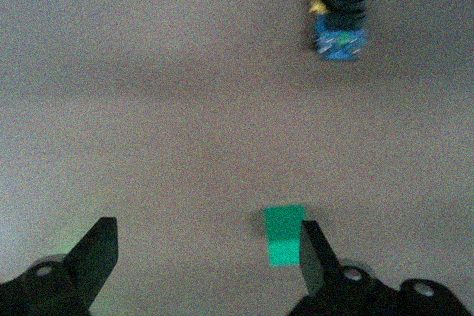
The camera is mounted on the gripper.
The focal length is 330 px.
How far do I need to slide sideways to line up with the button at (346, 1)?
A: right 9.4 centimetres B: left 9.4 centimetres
A: right 9.4 centimetres
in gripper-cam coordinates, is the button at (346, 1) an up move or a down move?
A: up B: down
A: up
